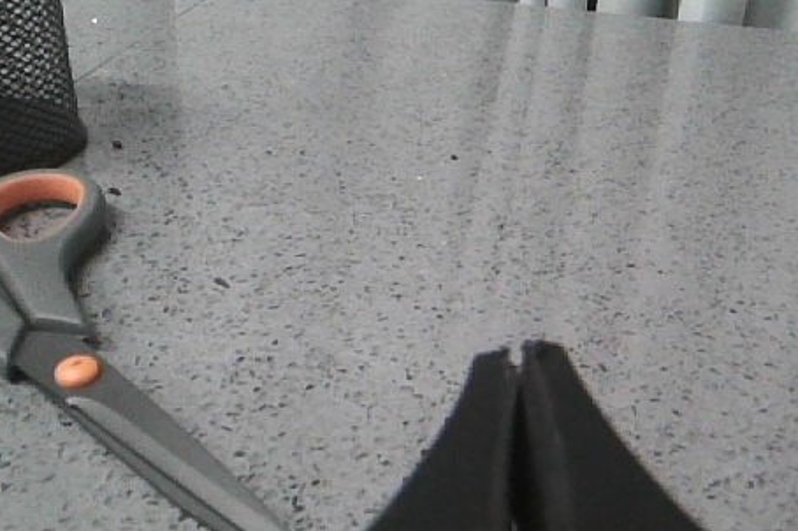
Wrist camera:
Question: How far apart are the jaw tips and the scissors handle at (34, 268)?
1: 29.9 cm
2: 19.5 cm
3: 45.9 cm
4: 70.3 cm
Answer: 2

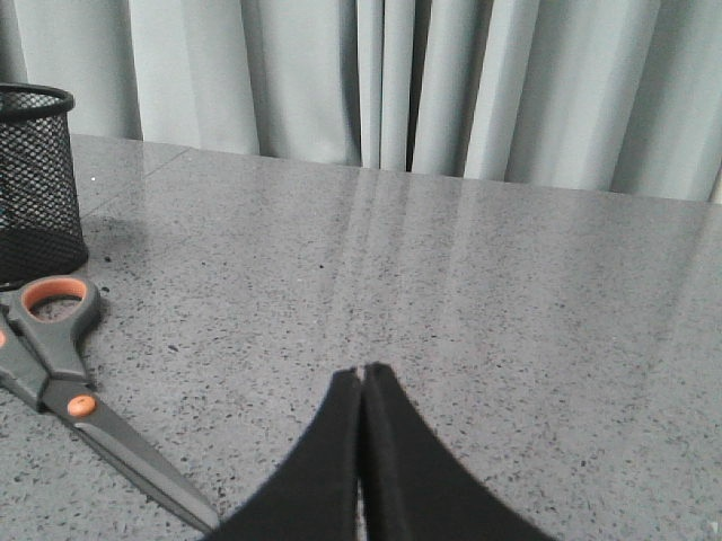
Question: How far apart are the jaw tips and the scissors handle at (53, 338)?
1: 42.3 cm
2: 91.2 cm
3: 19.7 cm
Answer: 3

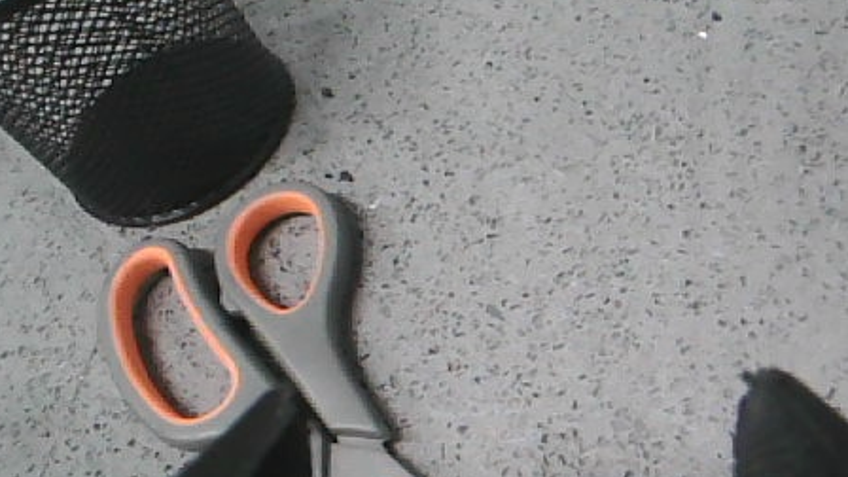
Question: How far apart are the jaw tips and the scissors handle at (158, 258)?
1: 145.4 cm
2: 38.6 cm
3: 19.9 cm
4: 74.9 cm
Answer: 3

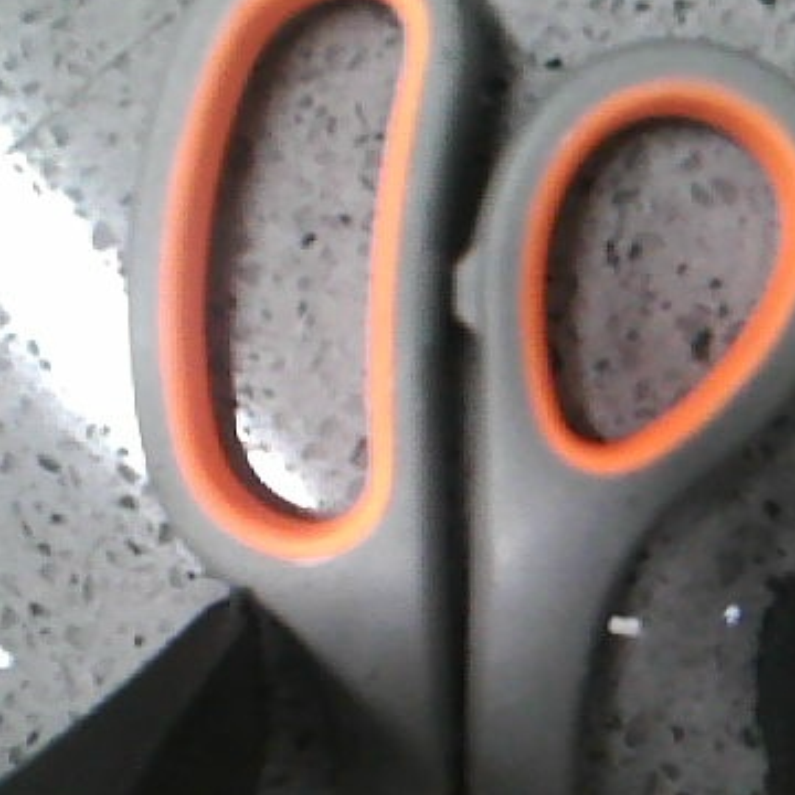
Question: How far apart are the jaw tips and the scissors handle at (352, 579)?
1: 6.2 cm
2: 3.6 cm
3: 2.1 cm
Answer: 3

